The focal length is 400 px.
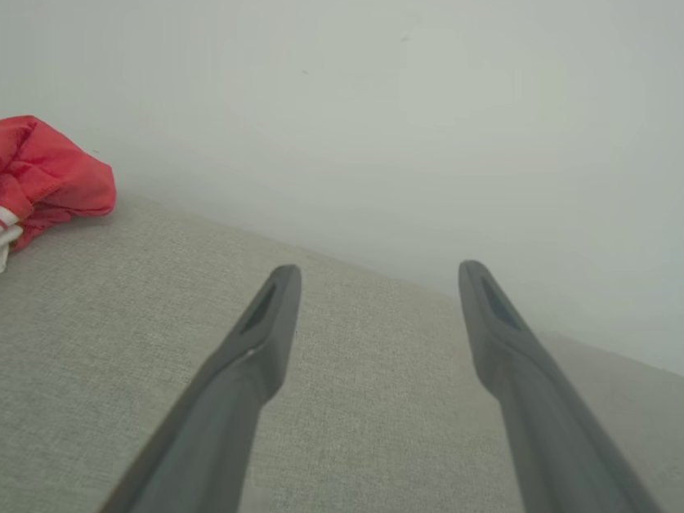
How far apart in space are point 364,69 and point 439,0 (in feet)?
0.43

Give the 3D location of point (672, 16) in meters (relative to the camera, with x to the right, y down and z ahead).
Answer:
(0.442, -0.325, 0.459)

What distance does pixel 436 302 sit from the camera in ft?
1.54

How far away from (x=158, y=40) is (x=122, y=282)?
15.53 inches

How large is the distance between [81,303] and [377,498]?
0.815ft

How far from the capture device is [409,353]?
370mm

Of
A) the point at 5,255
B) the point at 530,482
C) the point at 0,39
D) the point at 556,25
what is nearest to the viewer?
the point at 530,482

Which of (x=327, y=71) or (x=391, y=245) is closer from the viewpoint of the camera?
(x=327, y=71)

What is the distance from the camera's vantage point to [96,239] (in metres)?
0.38

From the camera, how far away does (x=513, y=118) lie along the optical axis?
0.55 m

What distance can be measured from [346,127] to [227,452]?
56.9 cm

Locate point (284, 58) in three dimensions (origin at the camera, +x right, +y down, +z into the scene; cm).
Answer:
(-7.8, -27.3, 55.6)

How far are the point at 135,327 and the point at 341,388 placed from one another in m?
0.16

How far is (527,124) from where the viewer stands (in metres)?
0.55

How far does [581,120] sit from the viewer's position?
0.54 metres

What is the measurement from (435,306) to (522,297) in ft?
1.05

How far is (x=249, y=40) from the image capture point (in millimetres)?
551

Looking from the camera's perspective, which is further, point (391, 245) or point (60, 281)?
point (391, 245)

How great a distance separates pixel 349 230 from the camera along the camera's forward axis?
0.67m

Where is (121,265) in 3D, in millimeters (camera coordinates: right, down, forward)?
(-183, 8, 357)

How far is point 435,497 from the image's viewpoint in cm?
25.9

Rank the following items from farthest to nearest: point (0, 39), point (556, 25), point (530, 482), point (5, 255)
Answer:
point (0, 39) → point (556, 25) → point (5, 255) → point (530, 482)

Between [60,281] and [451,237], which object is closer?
[60,281]
